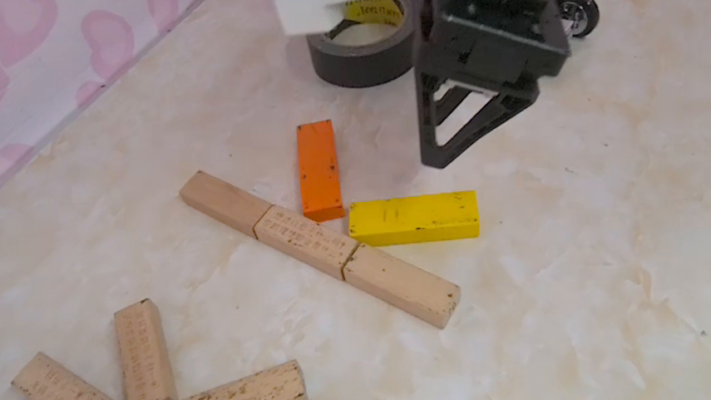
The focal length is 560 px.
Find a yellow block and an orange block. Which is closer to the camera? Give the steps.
Yellow block: pixel (421, 218), depth ~ 38.3 cm
Orange block: pixel (315, 135), depth ~ 44.1 cm
Comparison: 38.3 < 44.1
Answer: yellow block
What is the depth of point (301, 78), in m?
0.51
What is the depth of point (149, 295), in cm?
39.3
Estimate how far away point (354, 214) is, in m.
0.39
